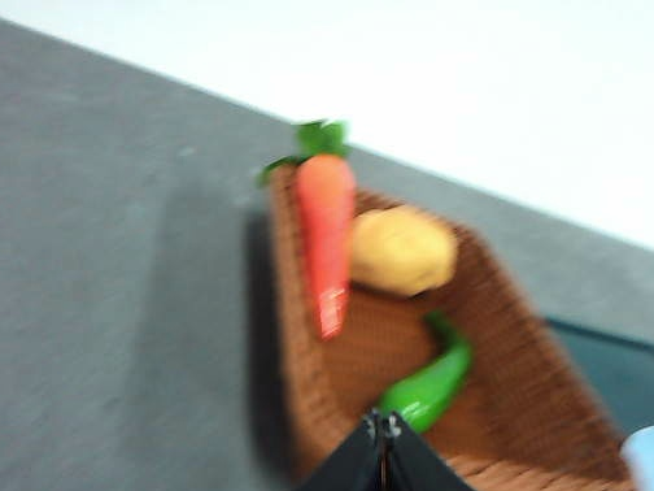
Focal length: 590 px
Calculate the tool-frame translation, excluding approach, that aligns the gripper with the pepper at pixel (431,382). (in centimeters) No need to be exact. right by 3 centimeters, down by 8 centimeters
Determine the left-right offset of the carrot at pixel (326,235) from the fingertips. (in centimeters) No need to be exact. left by 4 centimeters
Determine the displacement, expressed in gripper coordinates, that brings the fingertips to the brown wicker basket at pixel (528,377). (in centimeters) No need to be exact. right by 10 centimeters, down by 10 centimeters, forward by 23 centimeters
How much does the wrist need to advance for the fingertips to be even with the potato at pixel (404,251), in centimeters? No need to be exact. 30 centimeters
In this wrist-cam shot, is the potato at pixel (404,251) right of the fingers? yes
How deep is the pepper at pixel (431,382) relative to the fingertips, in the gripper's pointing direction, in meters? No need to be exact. 0.18 meters
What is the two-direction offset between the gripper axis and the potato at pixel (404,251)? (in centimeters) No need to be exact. right by 1 centimeter, down by 4 centimeters
